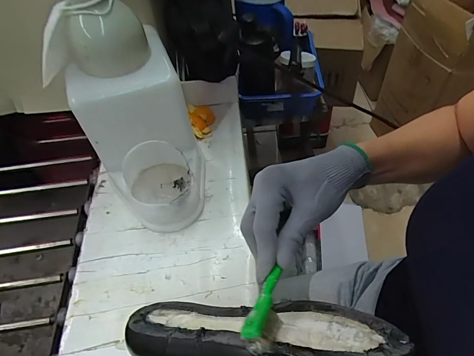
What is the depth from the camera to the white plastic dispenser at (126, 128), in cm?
45.9
